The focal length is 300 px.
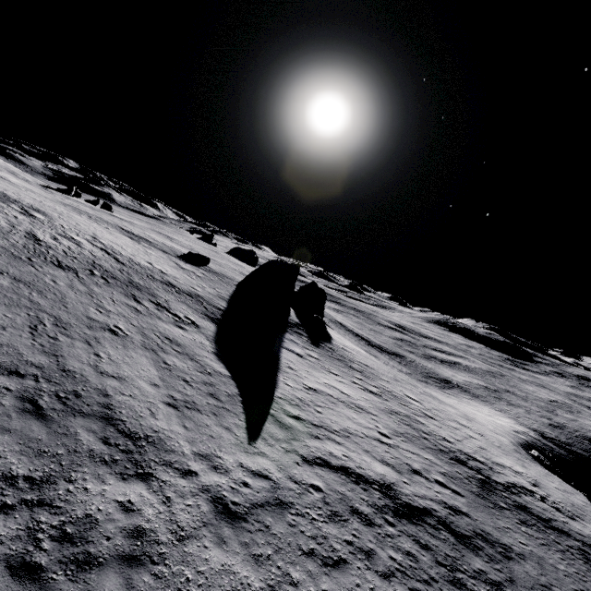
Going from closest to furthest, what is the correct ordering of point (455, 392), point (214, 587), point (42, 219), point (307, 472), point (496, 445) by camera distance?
point (214, 587) < point (307, 472) < point (42, 219) < point (496, 445) < point (455, 392)

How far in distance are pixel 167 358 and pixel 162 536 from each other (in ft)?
26.7

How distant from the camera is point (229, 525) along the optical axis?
25.2 ft

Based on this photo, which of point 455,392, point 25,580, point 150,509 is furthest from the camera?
point 455,392

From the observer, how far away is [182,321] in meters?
18.8

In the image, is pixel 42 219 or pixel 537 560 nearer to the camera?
pixel 537 560

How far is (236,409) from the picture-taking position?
12.7 metres

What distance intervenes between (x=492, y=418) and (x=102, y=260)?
6673 centimetres

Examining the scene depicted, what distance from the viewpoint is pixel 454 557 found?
10.0 meters

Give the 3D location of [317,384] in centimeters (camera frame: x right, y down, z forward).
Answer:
(143, 588, 1950)

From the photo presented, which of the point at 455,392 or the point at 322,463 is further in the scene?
the point at 455,392

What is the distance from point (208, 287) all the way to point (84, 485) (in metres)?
24.2

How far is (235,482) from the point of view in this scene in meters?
9.12

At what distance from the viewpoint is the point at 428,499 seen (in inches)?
495

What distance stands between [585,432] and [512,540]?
89.6 meters

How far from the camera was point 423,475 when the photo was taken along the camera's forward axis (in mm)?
14266

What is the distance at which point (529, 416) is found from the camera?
7156 cm

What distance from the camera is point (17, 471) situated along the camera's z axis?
21.5ft

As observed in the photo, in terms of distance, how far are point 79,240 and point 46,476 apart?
795 inches

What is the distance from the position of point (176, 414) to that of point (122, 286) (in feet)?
36.8

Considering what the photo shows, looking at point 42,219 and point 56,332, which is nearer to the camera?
point 56,332

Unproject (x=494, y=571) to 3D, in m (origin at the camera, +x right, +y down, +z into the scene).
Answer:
(6.88, 9.53, 10.22)

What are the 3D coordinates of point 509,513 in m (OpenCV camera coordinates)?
(10.36, 10.58, 14.32)
